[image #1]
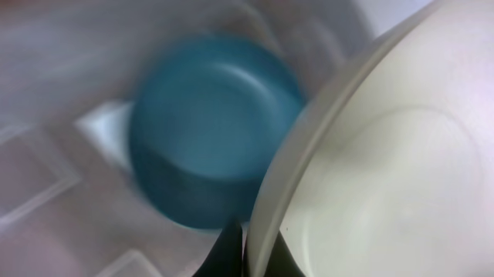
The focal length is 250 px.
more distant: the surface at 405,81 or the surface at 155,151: the surface at 155,151
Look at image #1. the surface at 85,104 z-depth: 26.3 centimetres
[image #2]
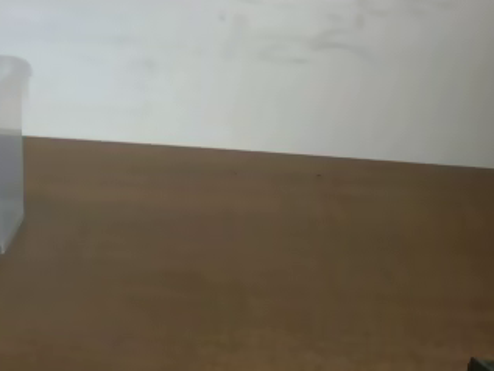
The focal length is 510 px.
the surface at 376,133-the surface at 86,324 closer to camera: the surface at 86,324
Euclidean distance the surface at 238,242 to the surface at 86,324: 15.8 centimetres
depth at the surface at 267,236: 46.3 centimetres
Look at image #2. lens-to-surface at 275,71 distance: 59.5 centimetres
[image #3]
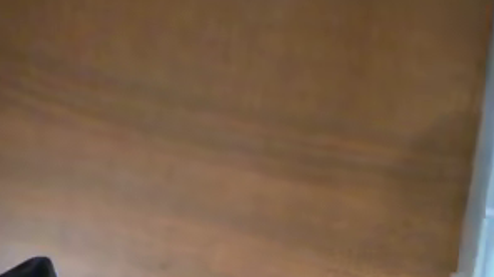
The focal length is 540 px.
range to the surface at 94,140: 42.1 centimetres
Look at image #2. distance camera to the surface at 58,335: 32.2 centimetres
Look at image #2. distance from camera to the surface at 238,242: 44.7 centimetres
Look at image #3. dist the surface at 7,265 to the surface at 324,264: 23.5 centimetres
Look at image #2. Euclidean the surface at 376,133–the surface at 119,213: 33.2 centimetres
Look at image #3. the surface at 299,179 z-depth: 39.0 centimetres
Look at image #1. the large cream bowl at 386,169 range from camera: 11.0 centimetres
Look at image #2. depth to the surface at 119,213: 47.2 centimetres
